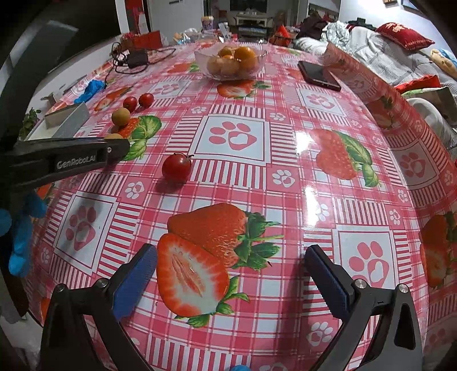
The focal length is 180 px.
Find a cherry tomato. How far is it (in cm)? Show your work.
Pixel: (176, 165)
Endpoints: (173, 181), (179, 153)
Apparent size = √((179 - 173)² + (181 - 153)²) = 29 px
Physical size ≈ 2.2 cm
Distance from the camera = focal length × physical size / apparent size = 180 × 2.2 / 29 = 13.7 cm
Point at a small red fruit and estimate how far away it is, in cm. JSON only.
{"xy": [130, 102], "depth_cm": 19.8}
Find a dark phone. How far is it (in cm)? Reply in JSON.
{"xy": [314, 74], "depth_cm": 27.6}
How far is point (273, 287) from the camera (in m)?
0.10
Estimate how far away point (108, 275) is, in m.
0.10
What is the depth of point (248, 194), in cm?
13.5
